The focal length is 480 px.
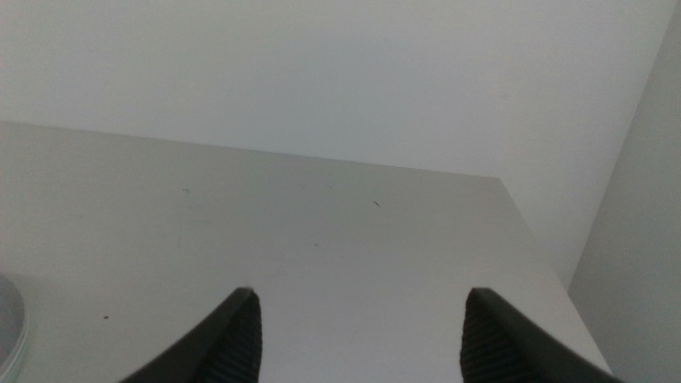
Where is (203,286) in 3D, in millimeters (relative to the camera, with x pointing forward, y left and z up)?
(386, 104, -74)

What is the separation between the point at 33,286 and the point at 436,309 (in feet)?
1.021

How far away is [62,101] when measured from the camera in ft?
2.118

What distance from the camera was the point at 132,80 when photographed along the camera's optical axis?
62.1cm

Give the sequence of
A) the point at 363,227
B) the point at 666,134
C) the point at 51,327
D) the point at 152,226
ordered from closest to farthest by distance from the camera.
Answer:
the point at 51,327 < the point at 152,226 < the point at 363,227 < the point at 666,134

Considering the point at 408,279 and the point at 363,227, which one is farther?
the point at 363,227

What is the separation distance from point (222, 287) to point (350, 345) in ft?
0.378

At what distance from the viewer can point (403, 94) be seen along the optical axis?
0.602m

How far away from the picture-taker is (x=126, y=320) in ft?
1.128

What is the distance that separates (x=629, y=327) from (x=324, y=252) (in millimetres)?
388

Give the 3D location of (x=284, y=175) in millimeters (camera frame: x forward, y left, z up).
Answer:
(590, 60, 23)

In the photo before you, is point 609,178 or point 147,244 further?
point 609,178

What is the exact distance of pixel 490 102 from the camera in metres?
0.600

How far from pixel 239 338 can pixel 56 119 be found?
0.680 meters

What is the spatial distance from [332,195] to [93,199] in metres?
0.251

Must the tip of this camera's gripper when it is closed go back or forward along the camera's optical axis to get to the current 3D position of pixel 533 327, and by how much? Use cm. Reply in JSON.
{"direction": "back", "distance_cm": 2.4}

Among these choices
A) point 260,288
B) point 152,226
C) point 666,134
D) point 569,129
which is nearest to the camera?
point 260,288

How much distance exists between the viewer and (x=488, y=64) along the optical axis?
0.579m

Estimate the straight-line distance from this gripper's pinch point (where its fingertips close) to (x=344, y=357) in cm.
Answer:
22.7

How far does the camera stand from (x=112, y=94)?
63.3cm

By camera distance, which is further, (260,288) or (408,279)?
(408,279)

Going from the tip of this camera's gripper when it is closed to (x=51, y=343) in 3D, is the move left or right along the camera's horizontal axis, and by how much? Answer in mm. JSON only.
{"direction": "left", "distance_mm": 190}

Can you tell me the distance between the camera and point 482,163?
2.094 ft

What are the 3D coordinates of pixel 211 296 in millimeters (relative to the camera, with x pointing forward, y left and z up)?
(376, 95, -80)

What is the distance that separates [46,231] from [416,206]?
37.0 centimetres

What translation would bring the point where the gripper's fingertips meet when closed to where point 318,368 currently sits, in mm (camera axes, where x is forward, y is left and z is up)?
(202, 17, -84)

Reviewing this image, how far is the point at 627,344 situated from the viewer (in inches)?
22.19
